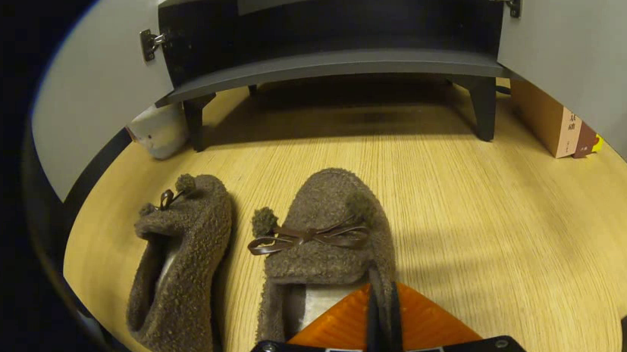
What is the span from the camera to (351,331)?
0.086 metres

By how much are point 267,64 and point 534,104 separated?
0.423 m

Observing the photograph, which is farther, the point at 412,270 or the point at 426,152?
the point at 426,152

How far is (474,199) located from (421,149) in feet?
0.373

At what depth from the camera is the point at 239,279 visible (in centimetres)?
21.4

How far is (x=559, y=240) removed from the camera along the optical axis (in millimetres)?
145

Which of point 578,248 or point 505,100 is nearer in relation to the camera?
point 578,248

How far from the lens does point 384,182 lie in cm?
27.4

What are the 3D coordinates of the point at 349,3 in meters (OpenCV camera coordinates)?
(0.044, -0.422, 0.397)

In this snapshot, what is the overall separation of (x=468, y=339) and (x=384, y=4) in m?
0.593

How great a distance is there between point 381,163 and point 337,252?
7.54 inches

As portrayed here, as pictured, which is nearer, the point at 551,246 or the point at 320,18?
the point at 551,246

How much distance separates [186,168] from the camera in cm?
38.9

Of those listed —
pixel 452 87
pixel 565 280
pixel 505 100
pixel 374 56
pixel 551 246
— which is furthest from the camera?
pixel 452 87

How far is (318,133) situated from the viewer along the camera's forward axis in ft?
1.242

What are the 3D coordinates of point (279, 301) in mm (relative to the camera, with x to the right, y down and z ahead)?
(-26, 86, 131)

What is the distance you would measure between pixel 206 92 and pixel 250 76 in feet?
0.255

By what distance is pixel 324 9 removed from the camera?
417 millimetres

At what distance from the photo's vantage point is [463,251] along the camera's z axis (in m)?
0.183

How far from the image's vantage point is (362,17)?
1.354 feet

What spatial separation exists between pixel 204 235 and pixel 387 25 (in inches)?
21.05

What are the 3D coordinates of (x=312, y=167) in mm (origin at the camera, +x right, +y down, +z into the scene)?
(-1, -12, 320)

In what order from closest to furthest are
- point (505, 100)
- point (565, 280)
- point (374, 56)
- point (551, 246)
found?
1. point (565, 280)
2. point (551, 246)
3. point (374, 56)
4. point (505, 100)
